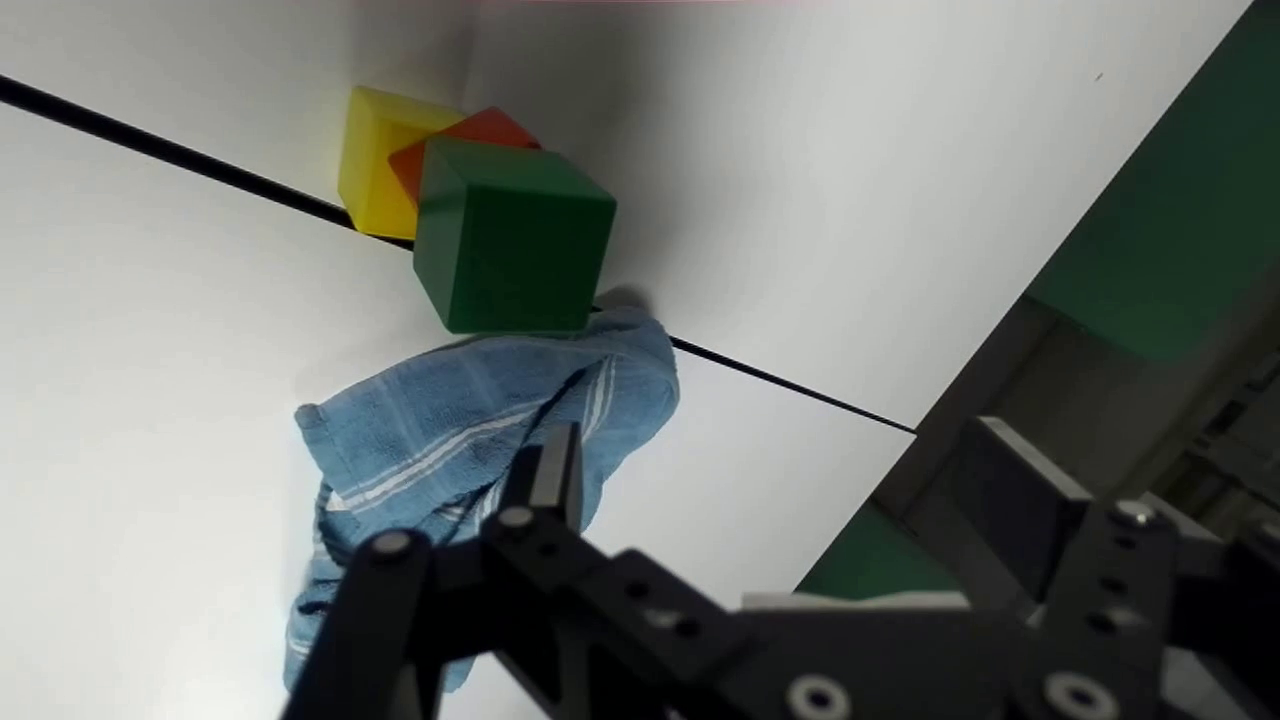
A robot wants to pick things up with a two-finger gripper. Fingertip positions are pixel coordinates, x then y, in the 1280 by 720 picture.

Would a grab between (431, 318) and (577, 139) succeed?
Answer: Yes

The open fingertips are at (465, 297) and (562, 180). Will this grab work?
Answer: No

